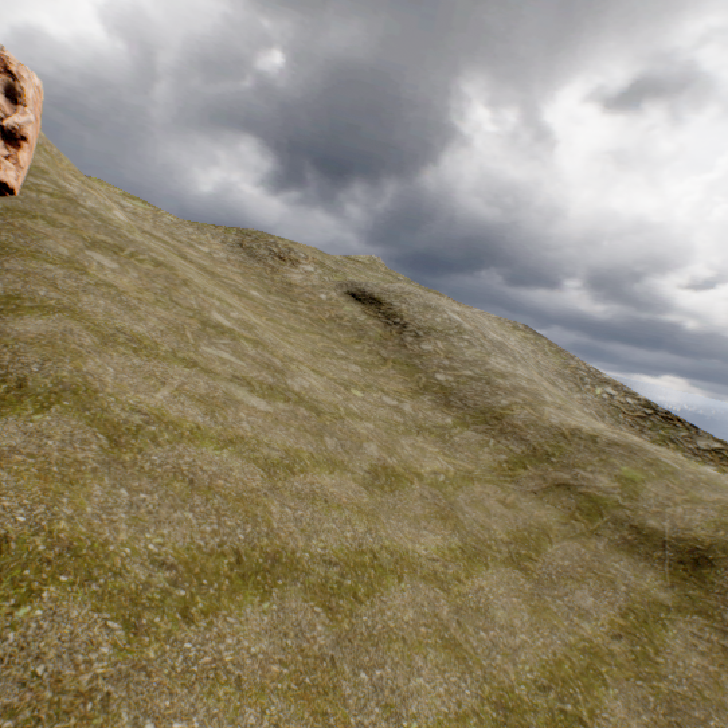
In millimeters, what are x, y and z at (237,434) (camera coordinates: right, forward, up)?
(-2925, 10045, -1617)

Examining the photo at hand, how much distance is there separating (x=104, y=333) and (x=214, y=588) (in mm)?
6529

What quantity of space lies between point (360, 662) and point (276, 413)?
6735 millimetres

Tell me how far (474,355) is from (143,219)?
24733mm

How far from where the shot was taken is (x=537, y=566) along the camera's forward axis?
11.4 m

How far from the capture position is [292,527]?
27.6 ft

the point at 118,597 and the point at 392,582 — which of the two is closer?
the point at 118,597

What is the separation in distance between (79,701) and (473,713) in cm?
553

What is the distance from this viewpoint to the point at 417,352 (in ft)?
83.2

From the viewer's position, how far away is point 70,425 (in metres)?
7.16

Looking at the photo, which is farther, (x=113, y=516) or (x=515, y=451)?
(x=515, y=451)

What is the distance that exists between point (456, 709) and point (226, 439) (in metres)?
6.41

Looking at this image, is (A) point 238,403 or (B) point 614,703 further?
(A) point 238,403

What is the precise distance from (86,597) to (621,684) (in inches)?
379

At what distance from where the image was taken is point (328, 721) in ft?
19.3

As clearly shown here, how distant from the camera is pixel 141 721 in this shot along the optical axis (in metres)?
4.72

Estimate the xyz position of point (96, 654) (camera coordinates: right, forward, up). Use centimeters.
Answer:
(-296, 494, -321)

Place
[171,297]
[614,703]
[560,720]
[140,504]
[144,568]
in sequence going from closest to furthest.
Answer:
[144,568] → [140,504] → [560,720] → [614,703] → [171,297]

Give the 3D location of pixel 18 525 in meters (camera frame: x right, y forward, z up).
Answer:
(-4.26, 5.44, -1.99)

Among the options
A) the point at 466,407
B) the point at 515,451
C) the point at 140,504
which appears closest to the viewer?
the point at 140,504

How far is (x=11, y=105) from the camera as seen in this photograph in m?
16.5

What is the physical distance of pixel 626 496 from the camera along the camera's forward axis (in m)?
15.2

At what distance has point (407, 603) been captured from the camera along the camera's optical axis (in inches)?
329
